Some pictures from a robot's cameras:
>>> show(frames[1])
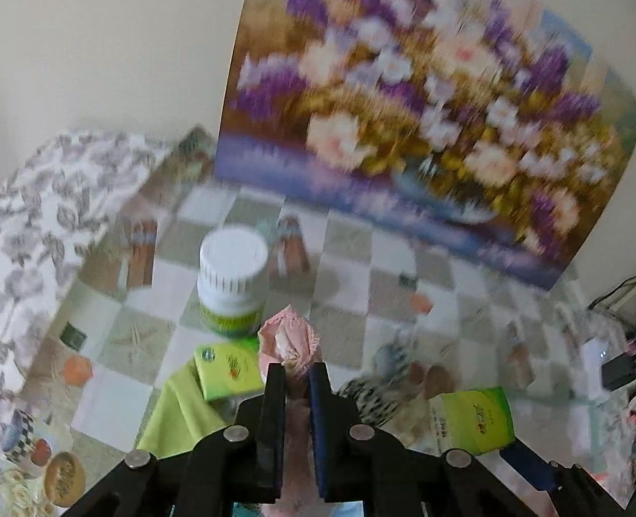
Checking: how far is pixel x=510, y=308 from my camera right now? Looks like 40.5 centimeters.
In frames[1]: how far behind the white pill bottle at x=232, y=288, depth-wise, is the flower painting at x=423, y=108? Roughly 12.1 centimeters.
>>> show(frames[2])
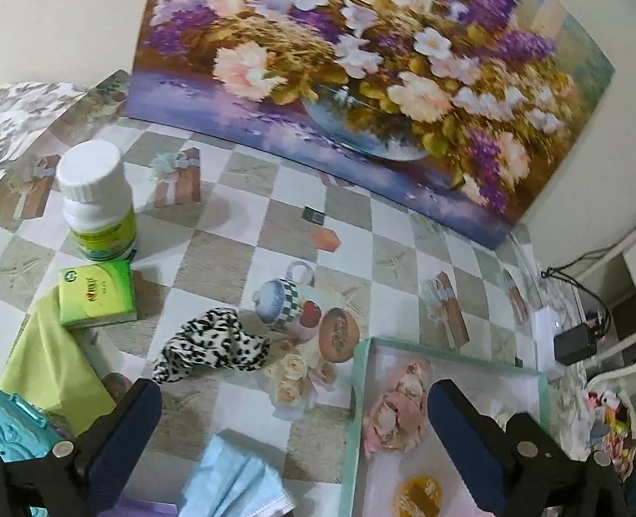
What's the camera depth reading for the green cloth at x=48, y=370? Somewhere near 16.1 centimeters.
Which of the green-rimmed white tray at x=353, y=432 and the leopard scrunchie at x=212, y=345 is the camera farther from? Probably the green-rimmed white tray.
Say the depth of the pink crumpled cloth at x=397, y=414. Roughly 22.5 centimeters from the viewpoint.
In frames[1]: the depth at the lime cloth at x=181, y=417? It's 21.6 centimeters away.
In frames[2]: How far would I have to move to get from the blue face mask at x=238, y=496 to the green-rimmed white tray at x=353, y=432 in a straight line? Just about 10.1 centimeters.
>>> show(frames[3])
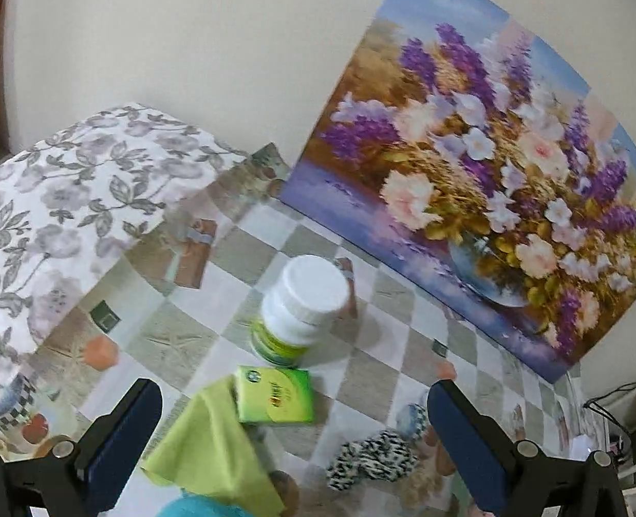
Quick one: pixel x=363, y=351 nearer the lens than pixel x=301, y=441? No
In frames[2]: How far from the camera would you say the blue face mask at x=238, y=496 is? Around 16.2 centimeters.
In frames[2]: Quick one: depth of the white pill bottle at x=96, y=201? About 17.4 centimeters.
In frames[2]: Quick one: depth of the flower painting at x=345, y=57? Roughly 30.6 centimeters from the viewpoint.
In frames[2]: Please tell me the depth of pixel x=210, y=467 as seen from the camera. It's 16.9 centimeters away.
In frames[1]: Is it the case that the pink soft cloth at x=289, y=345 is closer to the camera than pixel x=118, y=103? Yes
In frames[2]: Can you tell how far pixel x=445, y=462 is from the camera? The depth is 24.3 centimeters.
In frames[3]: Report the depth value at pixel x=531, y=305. It's about 40.1 centimeters away.
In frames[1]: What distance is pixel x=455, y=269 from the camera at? I'd estimate 42.1 centimeters.
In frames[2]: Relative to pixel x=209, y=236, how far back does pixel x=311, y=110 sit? About 6.2 centimeters further away.
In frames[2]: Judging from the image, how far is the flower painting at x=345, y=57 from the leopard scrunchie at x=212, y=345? Somewhere around 32.4 centimeters.
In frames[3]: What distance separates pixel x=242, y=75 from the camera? Maybe 43.9 centimeters.
